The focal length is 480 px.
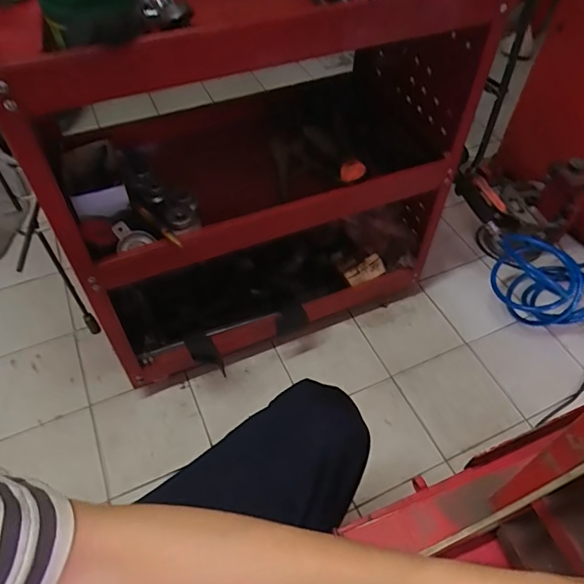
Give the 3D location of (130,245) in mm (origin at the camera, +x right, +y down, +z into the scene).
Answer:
(-248, -73, 751)

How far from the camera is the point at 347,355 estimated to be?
104.8 centimetres

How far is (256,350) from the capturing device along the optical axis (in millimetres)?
1102

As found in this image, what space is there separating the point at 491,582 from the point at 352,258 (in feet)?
3.005

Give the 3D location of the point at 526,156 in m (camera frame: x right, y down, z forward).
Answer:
(0.742, -0.428, 1.500)

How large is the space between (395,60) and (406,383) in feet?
2.190

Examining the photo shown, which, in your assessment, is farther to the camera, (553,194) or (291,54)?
(553,194)

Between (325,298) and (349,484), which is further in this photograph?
(325,298)

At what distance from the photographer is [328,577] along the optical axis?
0.251 metres

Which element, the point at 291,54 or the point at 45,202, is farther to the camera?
the point at 45,202

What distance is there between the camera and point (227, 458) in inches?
20.39

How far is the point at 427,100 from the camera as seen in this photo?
36.47 inches

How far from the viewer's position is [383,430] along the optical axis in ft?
3.262

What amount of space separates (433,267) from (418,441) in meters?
0.594

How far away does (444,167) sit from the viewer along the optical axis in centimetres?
86.0

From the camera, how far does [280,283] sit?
1054 mm

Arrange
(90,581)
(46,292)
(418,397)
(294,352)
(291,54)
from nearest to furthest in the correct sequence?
(90,581)
(291,54)
(418,397)
(294,352)
(46,292)

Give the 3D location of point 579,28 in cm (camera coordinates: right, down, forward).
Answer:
(72.6, -66.4, 118.5)

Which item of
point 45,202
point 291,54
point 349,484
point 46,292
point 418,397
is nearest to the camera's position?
point 349,484

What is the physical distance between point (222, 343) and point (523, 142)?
1127 millimetres

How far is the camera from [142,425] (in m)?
1.041

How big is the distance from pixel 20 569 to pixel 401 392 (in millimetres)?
842

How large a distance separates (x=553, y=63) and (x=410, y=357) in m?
0.885
